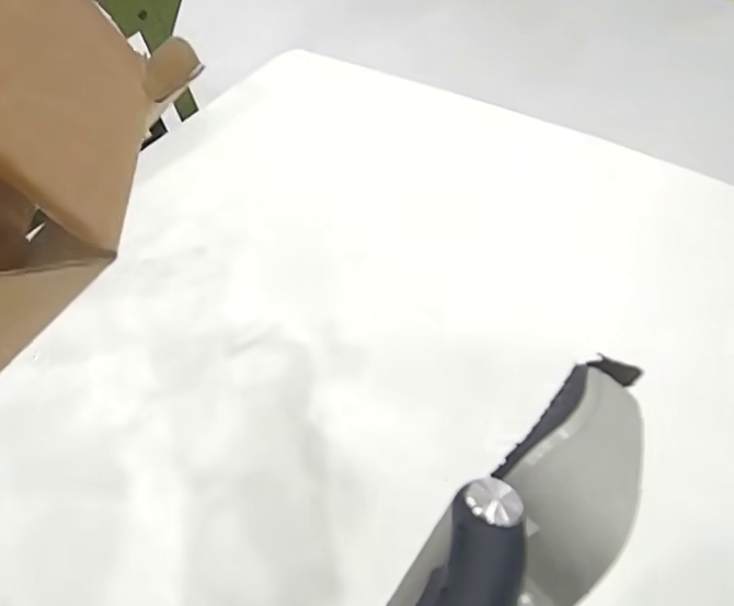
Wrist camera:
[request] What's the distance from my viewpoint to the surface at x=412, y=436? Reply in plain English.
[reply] The surface at x=412, y=436 is at a depth of 13.8 in.
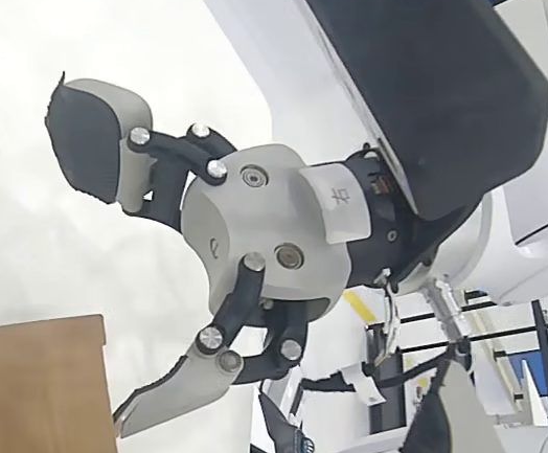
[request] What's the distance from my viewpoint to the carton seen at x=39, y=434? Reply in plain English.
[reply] The carton seen at x=39, y=434 is at a depth of 5.1 in.
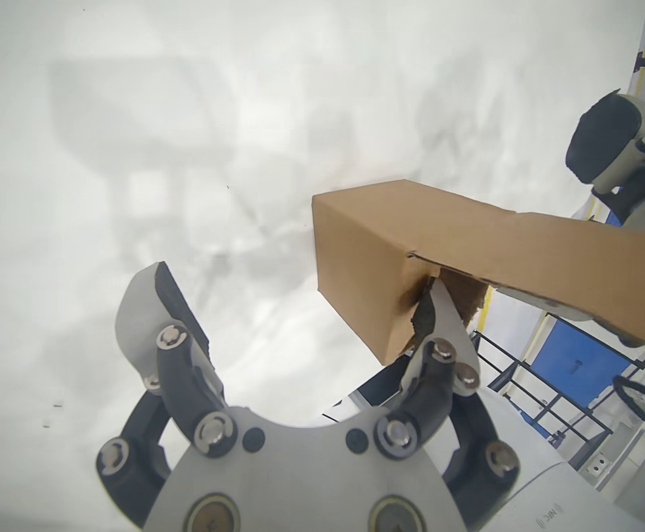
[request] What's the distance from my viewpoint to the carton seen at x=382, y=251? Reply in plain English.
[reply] The carton seen at x=382, y=251 is at a depth of 4.4 in.
